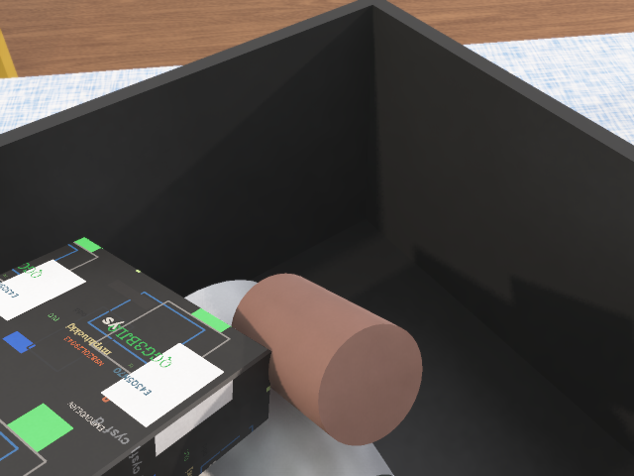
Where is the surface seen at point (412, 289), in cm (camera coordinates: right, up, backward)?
(4.4, -2.4, -33.6)

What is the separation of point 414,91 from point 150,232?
0.119 m

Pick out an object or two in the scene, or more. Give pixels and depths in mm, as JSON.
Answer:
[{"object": "cylinder", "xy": [332, 357], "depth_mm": 178}]

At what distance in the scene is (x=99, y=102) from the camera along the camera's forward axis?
9.58 inches

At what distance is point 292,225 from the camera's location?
0.338 meters

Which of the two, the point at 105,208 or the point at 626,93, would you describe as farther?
the point at 626,93

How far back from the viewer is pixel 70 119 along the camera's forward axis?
23.7cm

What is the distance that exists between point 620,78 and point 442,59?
24.5 cm

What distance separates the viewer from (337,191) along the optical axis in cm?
34.3

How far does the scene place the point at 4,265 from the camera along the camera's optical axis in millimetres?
254

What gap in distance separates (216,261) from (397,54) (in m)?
0.118

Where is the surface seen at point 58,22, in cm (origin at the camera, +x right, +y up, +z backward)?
(-64.9, 54.2, -182.1)

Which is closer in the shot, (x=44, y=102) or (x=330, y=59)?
(x=330, y=59)

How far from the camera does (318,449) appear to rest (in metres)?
0.215

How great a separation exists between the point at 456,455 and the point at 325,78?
15.7cm

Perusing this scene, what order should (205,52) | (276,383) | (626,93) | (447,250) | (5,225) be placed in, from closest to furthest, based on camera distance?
(276,383), (5,225), (447,250), (626,93), (205,52)

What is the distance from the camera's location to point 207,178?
0.288 meters

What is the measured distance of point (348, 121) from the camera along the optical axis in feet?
1.046
